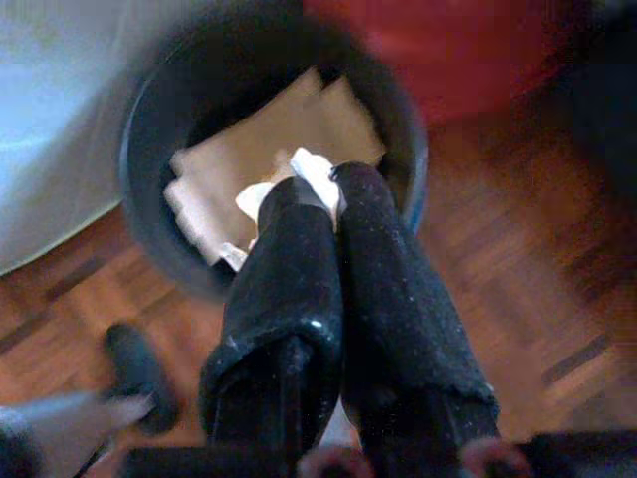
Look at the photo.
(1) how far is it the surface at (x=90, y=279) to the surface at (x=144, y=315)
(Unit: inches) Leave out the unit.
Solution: 4.3
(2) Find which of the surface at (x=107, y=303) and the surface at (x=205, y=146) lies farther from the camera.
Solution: surface at (x=107, y=303)
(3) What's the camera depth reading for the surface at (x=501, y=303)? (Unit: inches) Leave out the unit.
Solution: 25.2
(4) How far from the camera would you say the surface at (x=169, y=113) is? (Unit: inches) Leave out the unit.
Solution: 16.9
